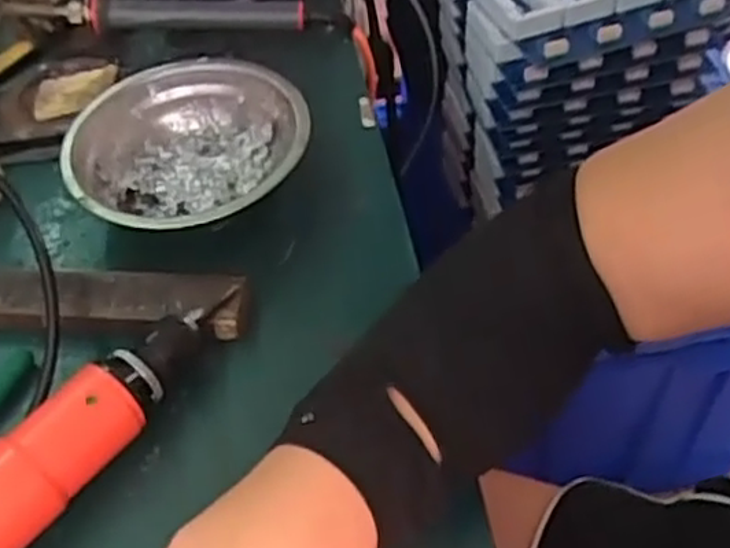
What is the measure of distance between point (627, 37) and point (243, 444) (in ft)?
1.373

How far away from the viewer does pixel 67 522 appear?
362 mm

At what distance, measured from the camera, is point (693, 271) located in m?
0.332

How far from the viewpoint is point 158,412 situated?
0.393 m

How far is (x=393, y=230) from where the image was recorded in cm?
48.8

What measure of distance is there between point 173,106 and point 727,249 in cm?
32.6

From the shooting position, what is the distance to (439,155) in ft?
3.095

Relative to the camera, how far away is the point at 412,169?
3.060 ft

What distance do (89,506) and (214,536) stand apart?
9.3 cm

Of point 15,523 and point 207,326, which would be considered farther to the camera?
point 207,326

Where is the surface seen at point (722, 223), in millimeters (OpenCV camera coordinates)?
(124, -17, 317)

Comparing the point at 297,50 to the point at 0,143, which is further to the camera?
the point at 297,50

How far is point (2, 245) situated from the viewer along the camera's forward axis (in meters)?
0.497

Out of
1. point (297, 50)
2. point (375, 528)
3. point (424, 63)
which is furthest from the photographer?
point (424, 63)

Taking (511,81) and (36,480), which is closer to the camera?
(36,480)

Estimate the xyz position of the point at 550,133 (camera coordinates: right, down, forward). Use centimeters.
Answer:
(14.4, -10.8, 70.6)

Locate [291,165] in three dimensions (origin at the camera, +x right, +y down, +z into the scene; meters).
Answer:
(-0.038, -0.055, 0.452)

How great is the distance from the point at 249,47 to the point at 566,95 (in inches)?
9.37

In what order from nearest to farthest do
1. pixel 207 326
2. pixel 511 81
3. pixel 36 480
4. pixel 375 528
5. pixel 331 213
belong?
pixel 375 528, pixel 36 480, pixel 207 326, pixel 331 213, pixel 511 81

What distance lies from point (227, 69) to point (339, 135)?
7.5cm

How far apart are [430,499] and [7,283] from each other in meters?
0.248

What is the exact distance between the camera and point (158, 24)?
1.908ft

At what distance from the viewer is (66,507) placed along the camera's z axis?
356 millimetres
